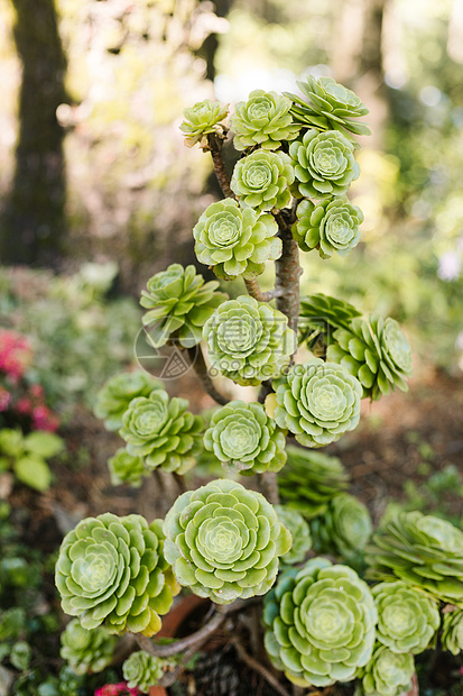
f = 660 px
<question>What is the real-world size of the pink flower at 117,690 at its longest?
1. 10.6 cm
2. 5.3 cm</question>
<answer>2</answer>
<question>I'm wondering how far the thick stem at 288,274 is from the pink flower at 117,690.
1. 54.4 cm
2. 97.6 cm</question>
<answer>1</answer>
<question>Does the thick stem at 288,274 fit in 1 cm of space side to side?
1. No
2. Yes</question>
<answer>1</answer>
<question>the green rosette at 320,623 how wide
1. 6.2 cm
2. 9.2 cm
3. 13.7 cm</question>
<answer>3</answer>
